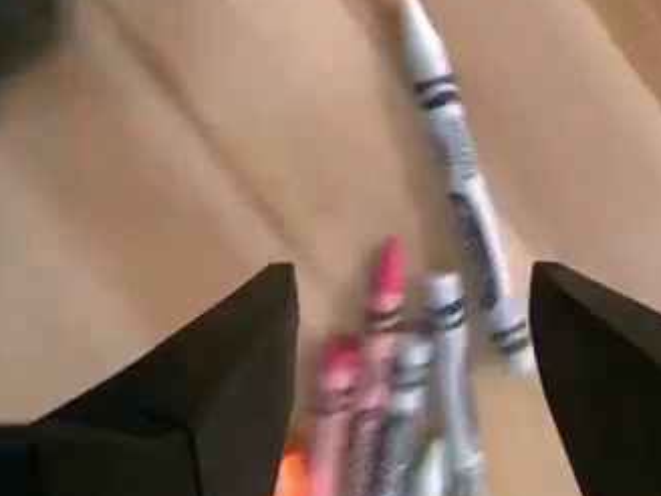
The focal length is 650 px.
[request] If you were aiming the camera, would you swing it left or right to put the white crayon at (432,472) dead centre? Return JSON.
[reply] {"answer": "right"}
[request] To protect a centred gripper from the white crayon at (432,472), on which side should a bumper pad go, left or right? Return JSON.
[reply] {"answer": "right"}
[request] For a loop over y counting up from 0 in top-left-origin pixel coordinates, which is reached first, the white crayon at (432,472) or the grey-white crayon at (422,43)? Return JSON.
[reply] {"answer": "the grey-white crayon"}
